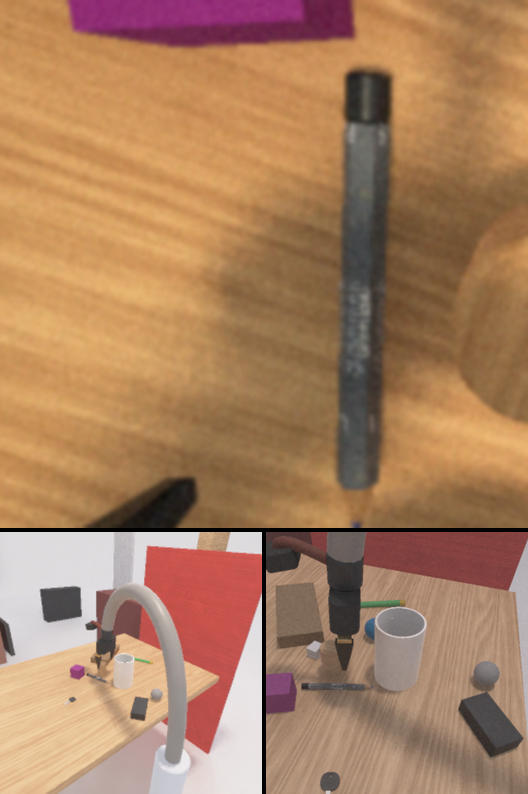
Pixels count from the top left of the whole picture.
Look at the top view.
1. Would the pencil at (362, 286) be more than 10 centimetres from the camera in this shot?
yes
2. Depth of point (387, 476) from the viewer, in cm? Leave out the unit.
21
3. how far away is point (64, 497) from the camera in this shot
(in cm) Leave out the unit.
24
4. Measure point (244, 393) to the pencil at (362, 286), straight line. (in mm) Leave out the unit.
46
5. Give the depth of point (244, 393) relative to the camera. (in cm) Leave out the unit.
22
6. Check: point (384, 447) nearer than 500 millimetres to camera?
yes
